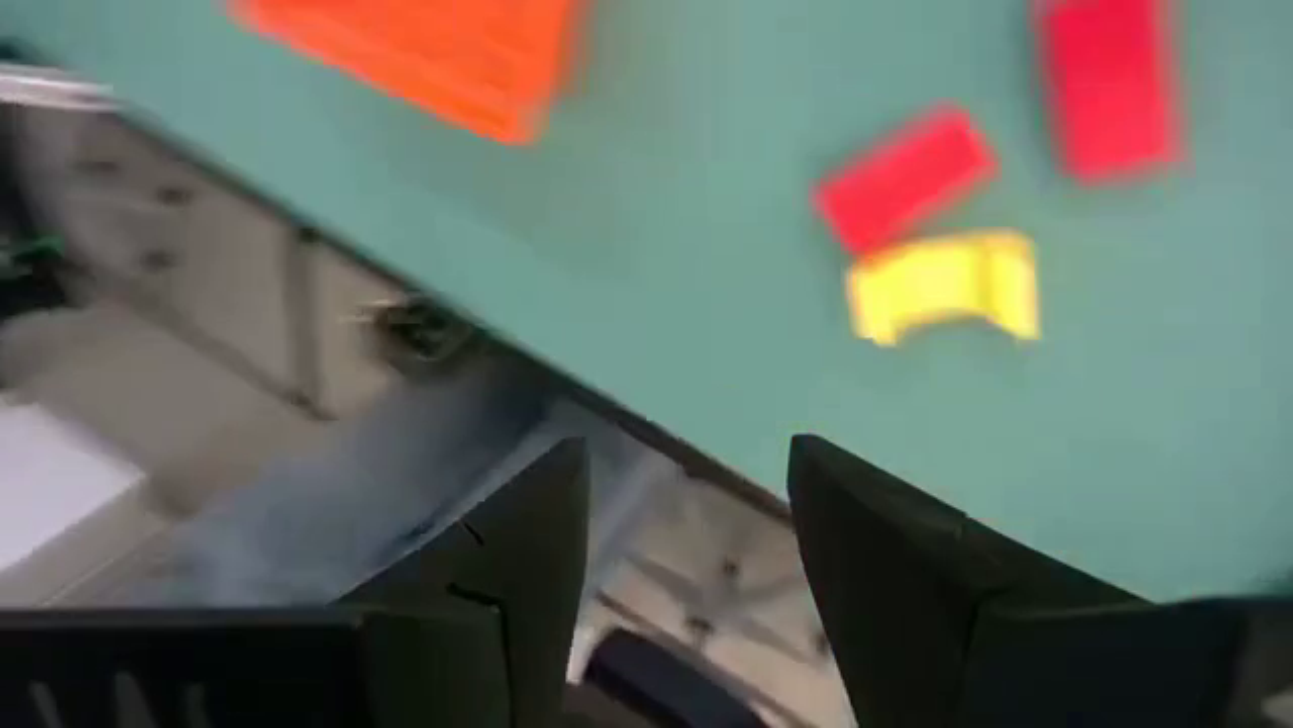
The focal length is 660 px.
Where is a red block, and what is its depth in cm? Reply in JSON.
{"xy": [932, 162], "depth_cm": 24.3}
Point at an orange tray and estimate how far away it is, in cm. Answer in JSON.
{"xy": [465, 57], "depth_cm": 29.5}
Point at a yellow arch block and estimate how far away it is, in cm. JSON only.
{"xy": [944, 280], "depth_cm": 26.2}
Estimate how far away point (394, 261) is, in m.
0.416
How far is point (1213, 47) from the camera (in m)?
0.199
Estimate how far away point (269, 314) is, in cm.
206.4
